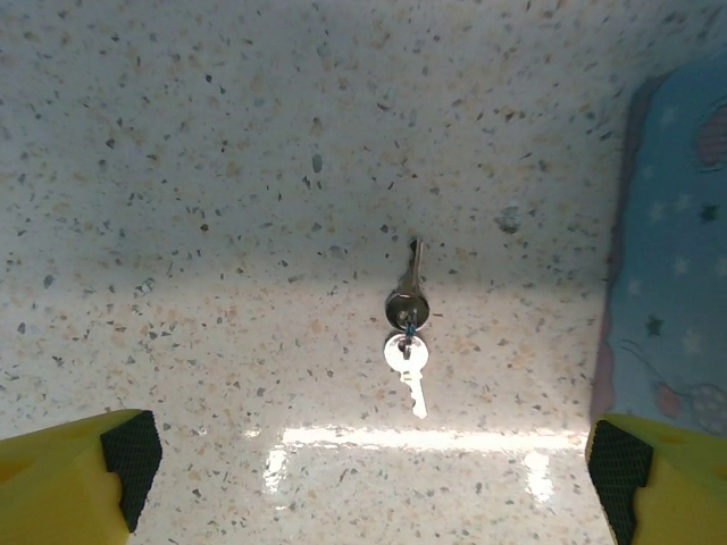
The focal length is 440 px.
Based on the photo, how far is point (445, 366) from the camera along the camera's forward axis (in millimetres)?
149

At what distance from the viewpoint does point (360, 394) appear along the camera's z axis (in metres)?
0.150

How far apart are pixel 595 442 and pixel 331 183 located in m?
0.099

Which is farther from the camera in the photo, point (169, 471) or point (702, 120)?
point (169, 471)

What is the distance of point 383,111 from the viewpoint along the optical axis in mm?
137

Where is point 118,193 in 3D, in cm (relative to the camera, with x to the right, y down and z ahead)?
(-7.7, -2.5, 13.9)

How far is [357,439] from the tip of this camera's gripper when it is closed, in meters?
0.064

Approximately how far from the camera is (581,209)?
0.142 m

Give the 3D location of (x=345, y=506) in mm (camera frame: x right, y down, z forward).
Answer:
(-6, 83, 155)

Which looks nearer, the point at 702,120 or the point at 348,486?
the point at 702,120

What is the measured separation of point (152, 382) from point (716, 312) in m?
0.160

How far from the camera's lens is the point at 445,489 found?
0.155 m

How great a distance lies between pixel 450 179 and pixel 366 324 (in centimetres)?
5.4

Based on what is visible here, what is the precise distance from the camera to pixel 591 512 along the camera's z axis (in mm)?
157

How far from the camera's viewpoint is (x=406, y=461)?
15.3 centimetres

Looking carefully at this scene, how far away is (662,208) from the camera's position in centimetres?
11.9

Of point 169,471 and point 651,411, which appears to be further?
point 169,471

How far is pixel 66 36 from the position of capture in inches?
5.19

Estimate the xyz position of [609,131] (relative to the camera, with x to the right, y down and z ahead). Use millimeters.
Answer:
(78, -45, 139)

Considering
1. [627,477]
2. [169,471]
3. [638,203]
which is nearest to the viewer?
[627,477]

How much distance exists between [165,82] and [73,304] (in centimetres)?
7.8

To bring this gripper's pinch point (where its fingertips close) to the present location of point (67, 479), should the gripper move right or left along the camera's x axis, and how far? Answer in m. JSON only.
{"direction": "left", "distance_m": 0.047}

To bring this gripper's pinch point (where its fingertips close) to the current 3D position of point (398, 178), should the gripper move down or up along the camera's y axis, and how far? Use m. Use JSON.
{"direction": "up", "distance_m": 0.064}

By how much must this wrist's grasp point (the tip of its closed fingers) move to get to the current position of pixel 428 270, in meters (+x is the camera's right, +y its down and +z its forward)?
(0.020, -0.035, 0.051)

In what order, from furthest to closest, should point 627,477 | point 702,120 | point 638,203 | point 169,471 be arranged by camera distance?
point 169,471 → point 638,203 → point 702,120 → point 627,477

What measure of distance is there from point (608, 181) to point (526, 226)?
0.030m

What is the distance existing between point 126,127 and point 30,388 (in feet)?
0.307
